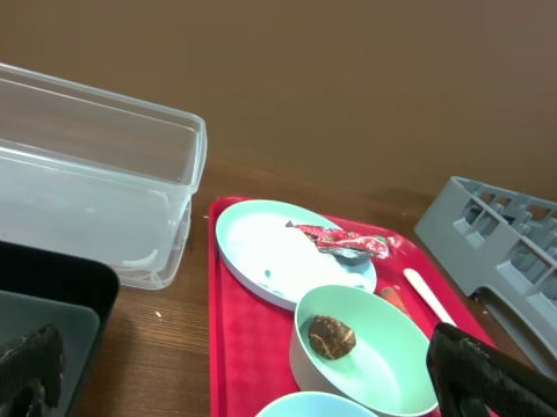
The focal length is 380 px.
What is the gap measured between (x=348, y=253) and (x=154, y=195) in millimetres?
243

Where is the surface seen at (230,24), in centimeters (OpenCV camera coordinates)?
(-6.6, -24.9, 50.5)

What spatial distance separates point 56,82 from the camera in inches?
15.22

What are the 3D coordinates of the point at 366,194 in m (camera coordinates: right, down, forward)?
(0.152, -0.025, 0.674)

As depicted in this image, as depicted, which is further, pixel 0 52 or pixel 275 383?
pixel 0 52

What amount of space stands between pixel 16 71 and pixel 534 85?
27.96 inches

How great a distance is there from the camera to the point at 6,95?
384 mm

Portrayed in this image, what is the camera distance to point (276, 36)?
1.711 feet

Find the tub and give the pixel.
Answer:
[29, 151]

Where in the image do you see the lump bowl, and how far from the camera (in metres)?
(364,346), 0.335 metres

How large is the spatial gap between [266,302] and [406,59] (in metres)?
0.419

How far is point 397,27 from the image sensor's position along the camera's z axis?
0.537m

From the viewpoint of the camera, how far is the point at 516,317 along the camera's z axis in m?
0.438

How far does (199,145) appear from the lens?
364mm

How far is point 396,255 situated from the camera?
1.696 ft

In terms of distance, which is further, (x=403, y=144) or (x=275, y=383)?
(x=403, y=144)

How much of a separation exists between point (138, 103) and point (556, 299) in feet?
1.621

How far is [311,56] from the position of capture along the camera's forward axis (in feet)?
1.778

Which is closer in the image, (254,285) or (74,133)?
(254,285)
